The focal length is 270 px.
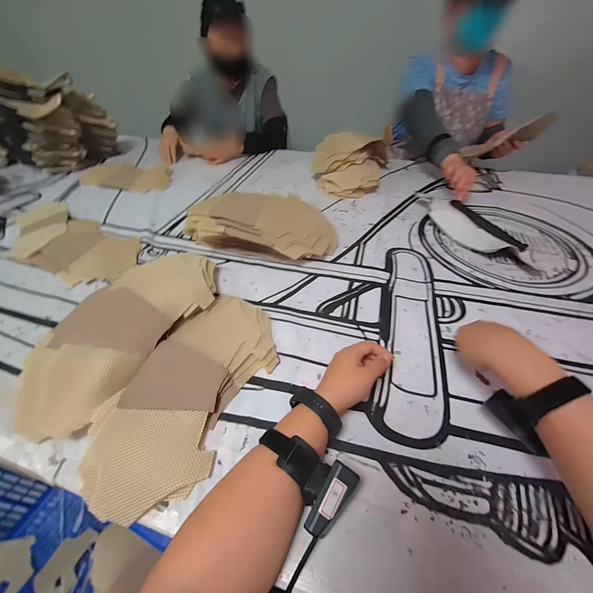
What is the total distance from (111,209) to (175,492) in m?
0.827

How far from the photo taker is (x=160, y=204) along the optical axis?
83.0 cm

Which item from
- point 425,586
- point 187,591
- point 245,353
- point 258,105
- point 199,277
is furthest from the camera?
point 258,105

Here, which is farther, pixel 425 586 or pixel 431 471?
pixel 431 471

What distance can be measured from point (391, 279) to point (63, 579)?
4.377 ft

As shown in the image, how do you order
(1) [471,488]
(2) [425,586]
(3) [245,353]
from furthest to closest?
(3) [245,353], (1) [471,488], (2) [425,586]

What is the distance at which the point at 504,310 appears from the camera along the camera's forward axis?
50.5 centimetres

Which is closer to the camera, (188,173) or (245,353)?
(245,353)

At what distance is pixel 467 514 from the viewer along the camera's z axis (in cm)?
30.4

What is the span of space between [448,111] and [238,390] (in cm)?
132.4

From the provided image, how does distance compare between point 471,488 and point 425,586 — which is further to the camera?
point 471,488

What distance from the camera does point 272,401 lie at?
0.411 metres

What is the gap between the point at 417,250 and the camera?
65.1cm

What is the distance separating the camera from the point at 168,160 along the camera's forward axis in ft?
3.533

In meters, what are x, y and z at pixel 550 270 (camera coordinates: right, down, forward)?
(0.556, -0.056, 0.591)

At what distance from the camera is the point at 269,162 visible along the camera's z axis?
3.530 ft

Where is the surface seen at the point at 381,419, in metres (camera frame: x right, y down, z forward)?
(0.119, 0.171, 0.376)

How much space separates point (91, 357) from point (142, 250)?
13.76 inches

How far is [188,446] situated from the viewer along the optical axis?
1.120 feet

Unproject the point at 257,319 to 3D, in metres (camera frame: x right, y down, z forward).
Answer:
(-0.071, 0.041, 0.484)

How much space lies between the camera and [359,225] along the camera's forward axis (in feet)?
2.415

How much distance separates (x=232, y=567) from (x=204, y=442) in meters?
0.150

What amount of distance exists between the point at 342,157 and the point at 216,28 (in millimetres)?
809
